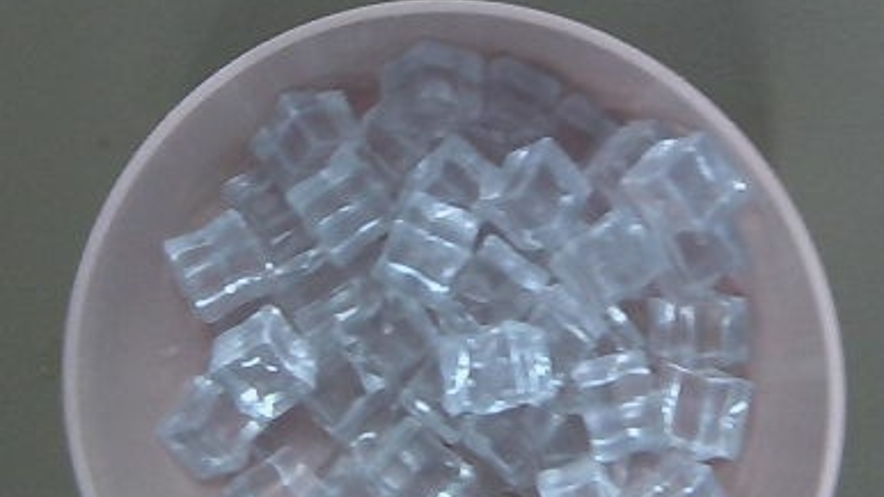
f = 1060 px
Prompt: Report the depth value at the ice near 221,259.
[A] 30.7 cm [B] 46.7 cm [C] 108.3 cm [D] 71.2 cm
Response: A

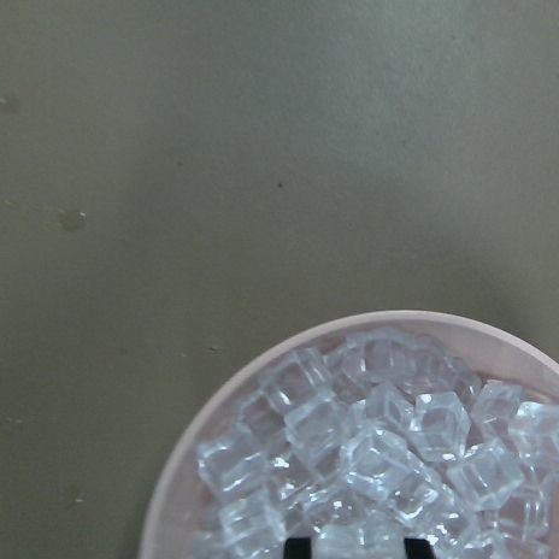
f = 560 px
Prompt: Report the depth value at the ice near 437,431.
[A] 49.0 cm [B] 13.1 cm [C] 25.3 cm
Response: C

